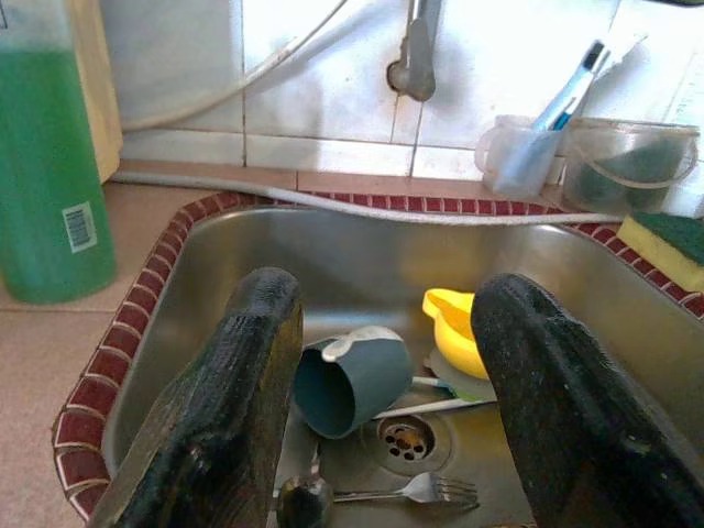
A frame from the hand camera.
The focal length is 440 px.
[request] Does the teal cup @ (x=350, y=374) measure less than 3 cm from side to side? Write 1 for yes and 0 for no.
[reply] 0
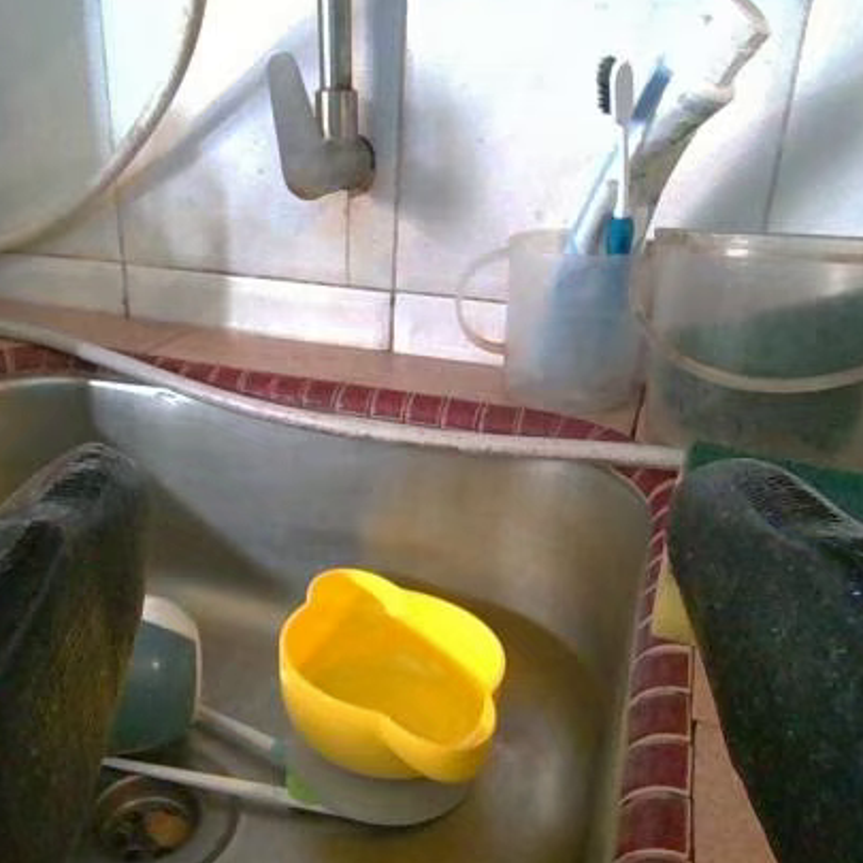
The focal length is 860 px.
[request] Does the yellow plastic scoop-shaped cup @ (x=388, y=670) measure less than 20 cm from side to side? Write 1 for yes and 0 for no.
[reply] 1
